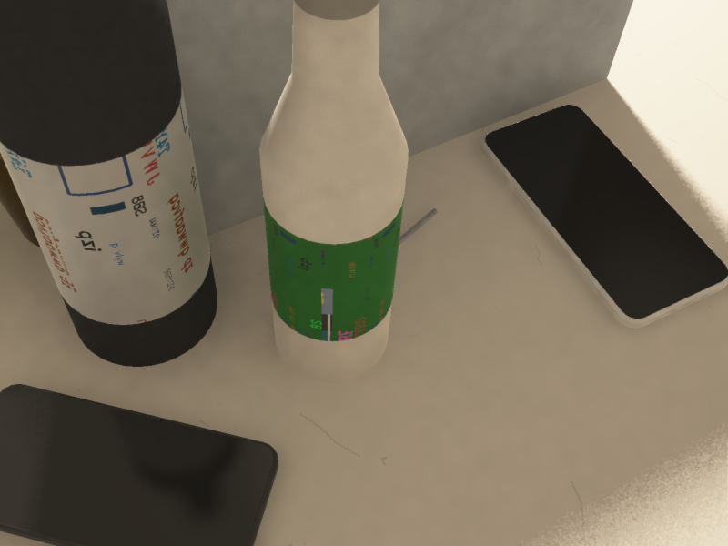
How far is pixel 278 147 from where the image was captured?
0.337 meters

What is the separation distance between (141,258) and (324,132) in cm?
11.3

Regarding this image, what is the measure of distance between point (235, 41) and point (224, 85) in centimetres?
2.5

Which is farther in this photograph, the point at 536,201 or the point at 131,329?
the point at 536,201

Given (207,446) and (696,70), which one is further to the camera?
(696,70)

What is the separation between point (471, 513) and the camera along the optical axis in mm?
413

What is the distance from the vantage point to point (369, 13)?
29.1 centimetres

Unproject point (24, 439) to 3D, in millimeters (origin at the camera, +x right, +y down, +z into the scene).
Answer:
(-160, 79, 417)

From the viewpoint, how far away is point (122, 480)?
407 mm

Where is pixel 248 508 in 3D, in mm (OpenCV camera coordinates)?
(-52, 107, 402)

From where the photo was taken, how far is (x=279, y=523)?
1.334 ft

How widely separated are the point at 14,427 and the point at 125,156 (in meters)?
0.164

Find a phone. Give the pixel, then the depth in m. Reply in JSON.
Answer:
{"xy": [604, 216], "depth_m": 0.512}

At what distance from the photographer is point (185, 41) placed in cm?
39.3

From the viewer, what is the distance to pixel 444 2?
45.9 centimetres

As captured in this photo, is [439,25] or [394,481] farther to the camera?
[439,25]

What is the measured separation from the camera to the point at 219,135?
448 mm

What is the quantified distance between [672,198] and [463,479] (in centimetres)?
22.7
